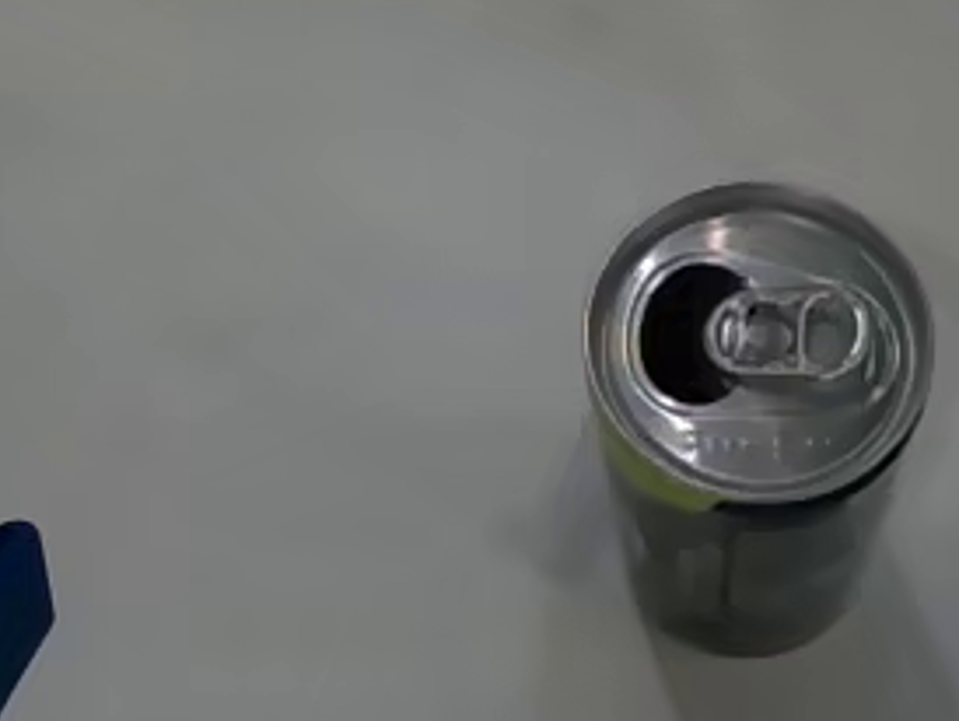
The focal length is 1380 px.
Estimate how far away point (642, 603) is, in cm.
28.6
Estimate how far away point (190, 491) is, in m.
0.310
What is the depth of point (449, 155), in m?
0.352
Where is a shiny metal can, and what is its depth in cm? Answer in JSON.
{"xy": [750, 400], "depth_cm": 20.3}
